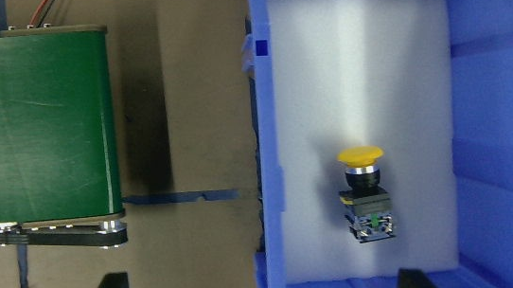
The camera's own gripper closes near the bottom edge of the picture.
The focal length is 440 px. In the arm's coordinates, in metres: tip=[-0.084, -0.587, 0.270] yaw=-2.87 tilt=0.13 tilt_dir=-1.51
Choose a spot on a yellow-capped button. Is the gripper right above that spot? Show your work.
Yellow-capped button: at (362, 155)
Spot straight below the gripper: (234, 186)
Gap right in the image ≈ 0.107 m
Gap up in the image ≈ 0.031 m
Image right, in the arm's axes = (cos(yaw), sin(yaw)) = (cos(-2.87), sin(-2.87)) = (-0.963, -0.268)
Image up, in the arm's axes = (-sin(yaw), cos(yaw)) = (0.268, -0.963)
Move = gap right × image right + gap up × image up = 0.107 × (-0.963, -0.268) + 0.031 × (0.268, -0.963) = (-0.095, -0.059) m
Target = tip + move = (-0.084, -0.587) + (-0.095, -0.059) = (-0.179, -0.646) m
Distance to move = √((-0.095)² + (-0.059)²) = 0.112 m
Lined up (within 0.02 m)? 0.112 ≥ 0.02, so no
